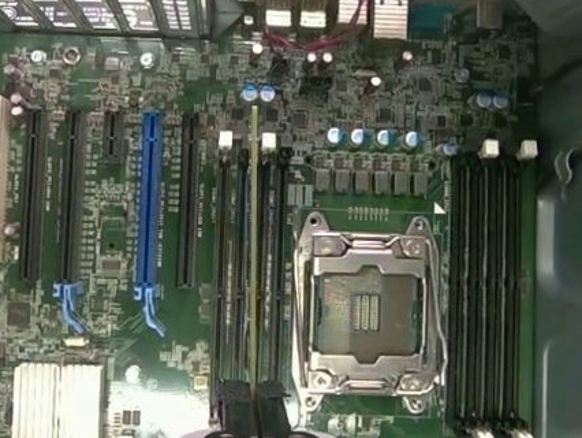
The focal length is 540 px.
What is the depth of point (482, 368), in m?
0.284
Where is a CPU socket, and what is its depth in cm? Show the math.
Position in the image: (368, 329)
Endpoints: (368, 233), (368, 393)
Size in the image = 393 - 233 = 160 px
Real size ≈ 8.3 cm
Depth = focal length * real size / size in the image = 540 * 8.3 / 160 = 28.0 cm
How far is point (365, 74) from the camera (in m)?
0.291
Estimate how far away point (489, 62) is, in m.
0.294
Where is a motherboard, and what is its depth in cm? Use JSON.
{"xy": [174, 218], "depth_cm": 28.7}
